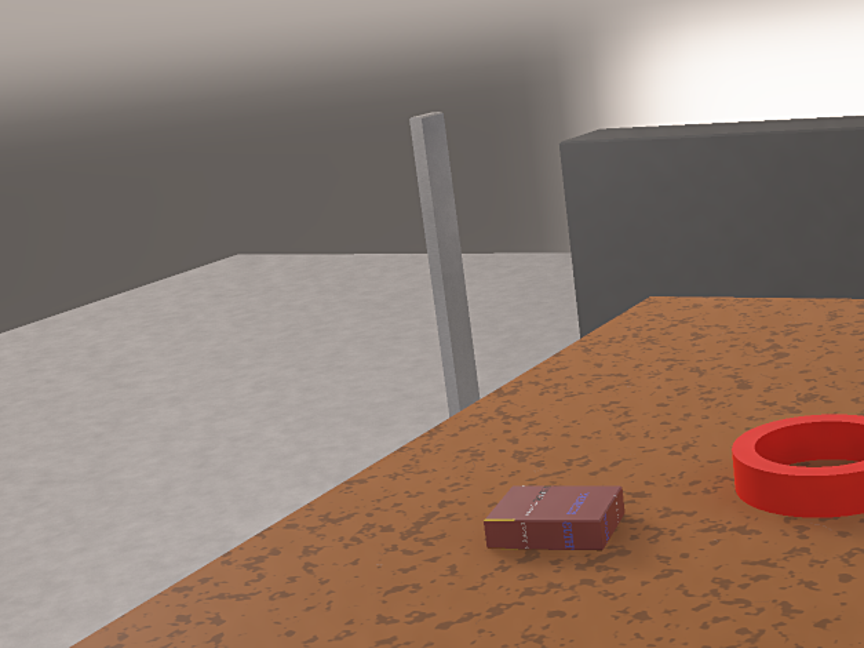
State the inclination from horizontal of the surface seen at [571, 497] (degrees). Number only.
0

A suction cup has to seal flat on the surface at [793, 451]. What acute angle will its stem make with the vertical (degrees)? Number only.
90

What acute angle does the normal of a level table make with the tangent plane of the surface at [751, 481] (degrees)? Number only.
0

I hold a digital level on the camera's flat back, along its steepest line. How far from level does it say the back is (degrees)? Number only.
77

